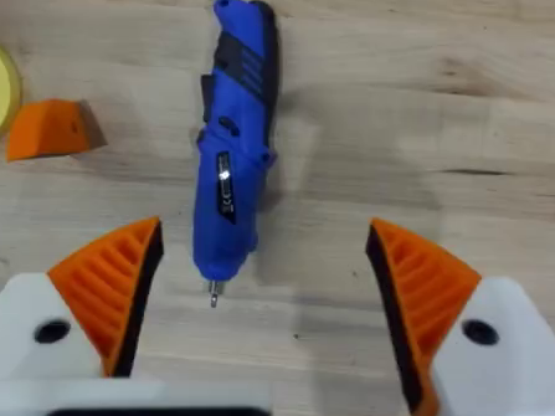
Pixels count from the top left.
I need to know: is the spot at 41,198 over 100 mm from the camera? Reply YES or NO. YES
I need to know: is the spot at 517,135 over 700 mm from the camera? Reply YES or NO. NO
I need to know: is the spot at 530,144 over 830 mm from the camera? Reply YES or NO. NO
